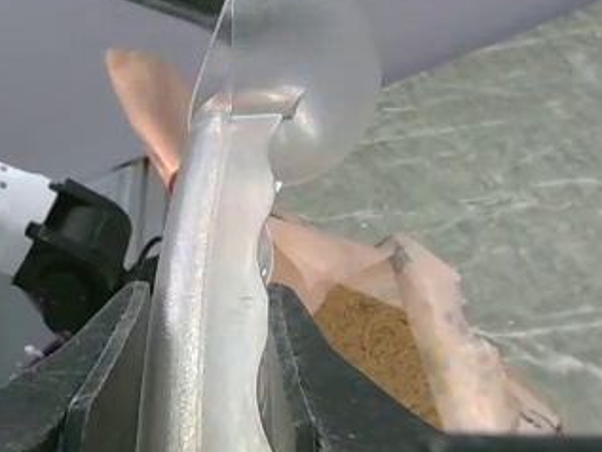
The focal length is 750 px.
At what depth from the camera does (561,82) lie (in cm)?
68.7

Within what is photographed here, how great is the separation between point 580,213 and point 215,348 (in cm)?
47.5

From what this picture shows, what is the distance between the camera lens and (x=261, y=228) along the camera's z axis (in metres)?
0.159

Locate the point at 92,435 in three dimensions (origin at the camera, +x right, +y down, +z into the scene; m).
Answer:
(-0.023, 0.024, 0.082)

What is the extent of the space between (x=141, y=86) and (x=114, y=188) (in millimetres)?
521

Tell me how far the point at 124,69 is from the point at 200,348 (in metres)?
0.220

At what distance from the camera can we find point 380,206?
650mm

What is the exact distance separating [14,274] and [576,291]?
38.8 cm

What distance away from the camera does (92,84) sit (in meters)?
0.789

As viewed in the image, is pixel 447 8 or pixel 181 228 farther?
pixel 447 8

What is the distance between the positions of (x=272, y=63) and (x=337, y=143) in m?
0.026

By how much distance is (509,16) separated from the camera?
805 millimetres

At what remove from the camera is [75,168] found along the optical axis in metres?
0.851

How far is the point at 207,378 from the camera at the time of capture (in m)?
0.138

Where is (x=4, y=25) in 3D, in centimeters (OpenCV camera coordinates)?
(-30.4, -20.6, 73.7)

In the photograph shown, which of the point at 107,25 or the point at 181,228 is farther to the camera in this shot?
the point at 107,25

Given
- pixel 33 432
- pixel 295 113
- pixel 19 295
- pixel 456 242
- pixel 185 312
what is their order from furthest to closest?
pixel 19 295
pixel 456 242
pixel 295 113
pixel 185 312
pixel 33 432

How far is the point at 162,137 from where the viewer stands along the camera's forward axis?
1.001 feet

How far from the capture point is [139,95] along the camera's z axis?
32.0cm

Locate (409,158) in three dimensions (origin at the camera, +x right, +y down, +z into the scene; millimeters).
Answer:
(96, -61, 686)

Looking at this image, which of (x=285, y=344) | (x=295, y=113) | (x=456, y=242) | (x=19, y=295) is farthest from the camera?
(x=19, y=295)

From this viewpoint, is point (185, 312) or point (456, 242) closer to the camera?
point (185, 312)

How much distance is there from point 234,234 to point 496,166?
20.07 inches
